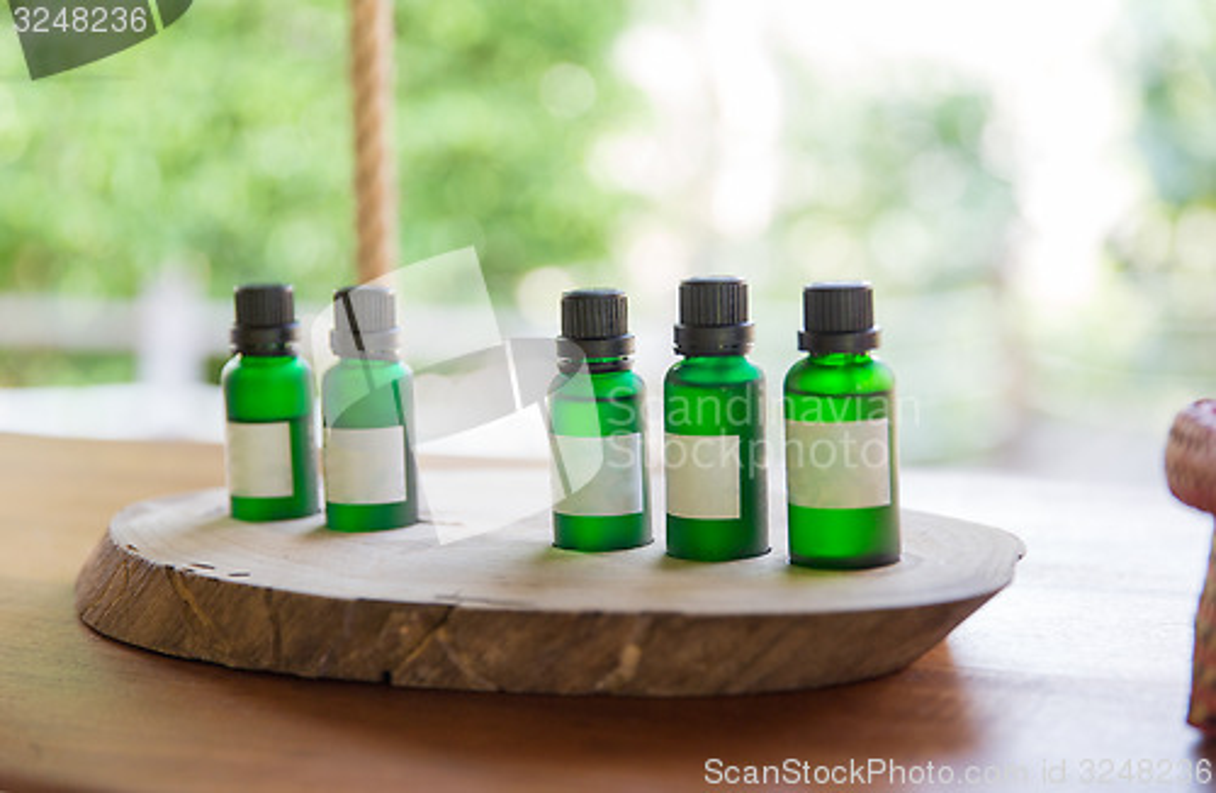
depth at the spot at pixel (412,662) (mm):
613
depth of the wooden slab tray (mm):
603
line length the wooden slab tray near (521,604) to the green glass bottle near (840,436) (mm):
110
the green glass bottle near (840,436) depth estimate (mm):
629
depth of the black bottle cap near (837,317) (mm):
630
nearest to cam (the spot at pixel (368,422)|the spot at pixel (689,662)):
spot at pixel (689,662)
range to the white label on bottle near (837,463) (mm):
632
